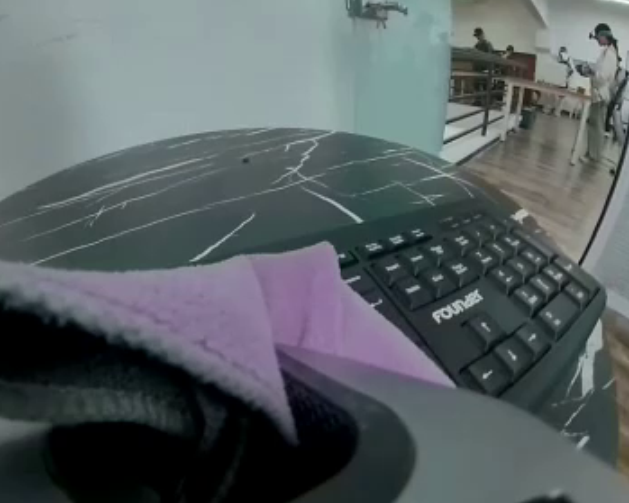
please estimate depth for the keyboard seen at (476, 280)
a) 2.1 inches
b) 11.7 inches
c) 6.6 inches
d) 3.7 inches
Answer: c)
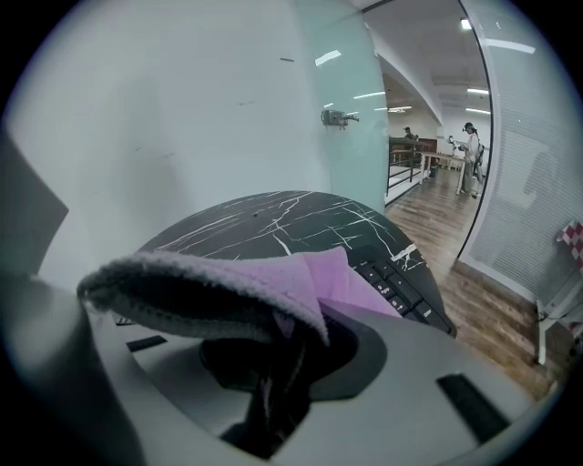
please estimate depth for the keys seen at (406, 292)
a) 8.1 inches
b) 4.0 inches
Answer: b)
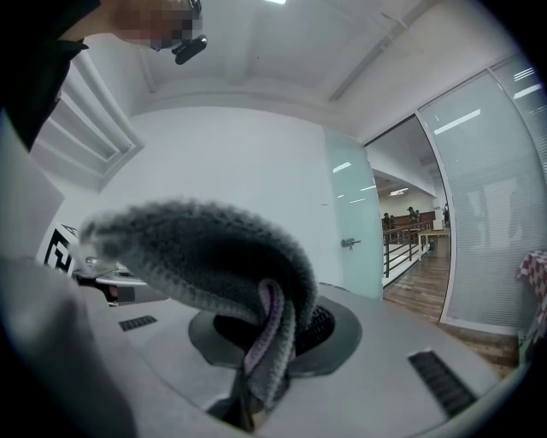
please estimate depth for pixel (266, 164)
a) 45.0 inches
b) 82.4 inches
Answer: a)
